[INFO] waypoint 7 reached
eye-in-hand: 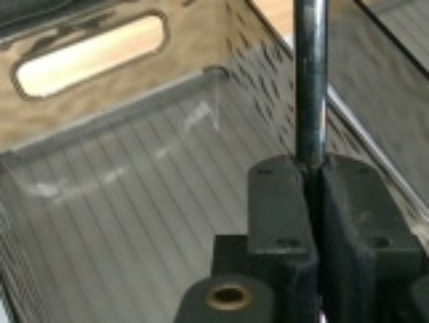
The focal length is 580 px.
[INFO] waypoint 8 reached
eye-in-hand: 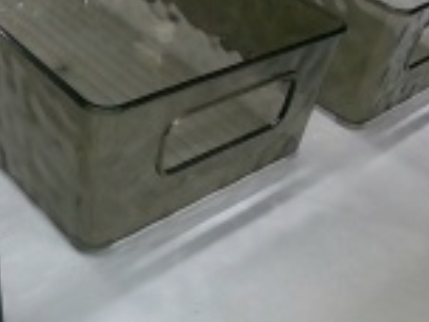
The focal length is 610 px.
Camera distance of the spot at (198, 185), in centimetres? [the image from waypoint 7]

31.7

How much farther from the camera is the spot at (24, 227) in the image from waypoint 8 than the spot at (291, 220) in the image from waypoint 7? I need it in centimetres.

18.6

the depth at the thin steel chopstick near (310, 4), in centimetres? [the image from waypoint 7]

9.6

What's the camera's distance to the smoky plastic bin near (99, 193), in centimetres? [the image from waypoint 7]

31.9

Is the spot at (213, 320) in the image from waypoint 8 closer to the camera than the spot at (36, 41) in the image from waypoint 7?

Yes

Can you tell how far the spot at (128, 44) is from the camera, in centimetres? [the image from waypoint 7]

32.0

